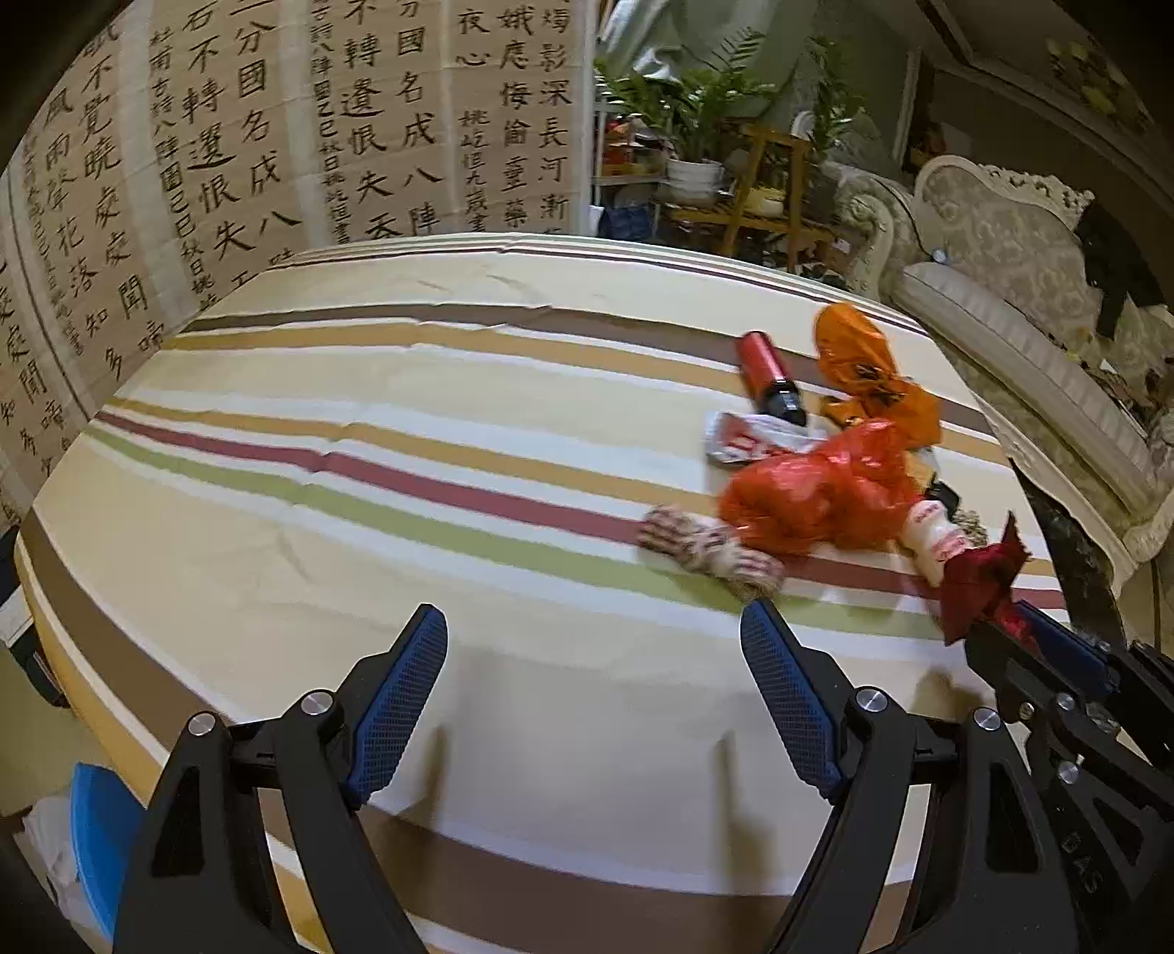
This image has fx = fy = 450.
> What are the camera-frame x, y, z coordinates of the red-and-white wrapper, in millimetres? The axes are x right, y up, z backward.
(66, 20, -183)
> Determine the vector, in millimetres, from the camera's origin to the checked cloth knot, with components along x right, y up, z backward.
(40, -21, -151)
